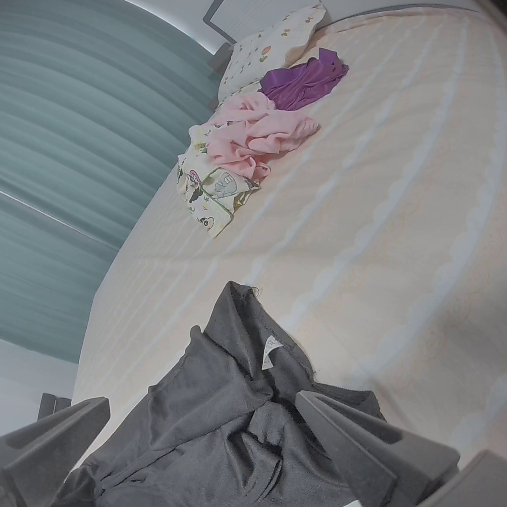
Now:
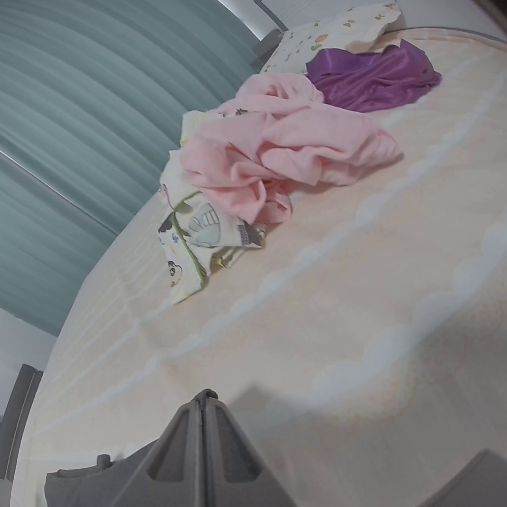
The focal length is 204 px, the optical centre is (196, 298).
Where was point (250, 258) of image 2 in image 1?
[255, 195]
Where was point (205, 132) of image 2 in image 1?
[219, 135]
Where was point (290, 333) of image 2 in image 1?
[284, 207]
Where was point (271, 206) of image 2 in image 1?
[259, 168]
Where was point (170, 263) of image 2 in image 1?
[202, 220]
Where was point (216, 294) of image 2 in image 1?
[241, 218]
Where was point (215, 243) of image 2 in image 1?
[234, 191]
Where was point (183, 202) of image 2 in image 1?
[209, 176]
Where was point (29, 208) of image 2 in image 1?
[29, 239]
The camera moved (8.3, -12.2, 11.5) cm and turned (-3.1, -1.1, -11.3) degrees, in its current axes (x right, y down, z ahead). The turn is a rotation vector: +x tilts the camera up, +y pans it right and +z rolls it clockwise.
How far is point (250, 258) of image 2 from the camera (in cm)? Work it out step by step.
Match in image 1: (255, 195)
Lens distortion: too large to triangulate
Estimated depth ≈ 16.9 cm
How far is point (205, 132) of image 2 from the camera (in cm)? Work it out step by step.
Match in image 1: (219, 135)
Lens distortion: too large to triangulate
Estimated depth ≈ 14.6 cm
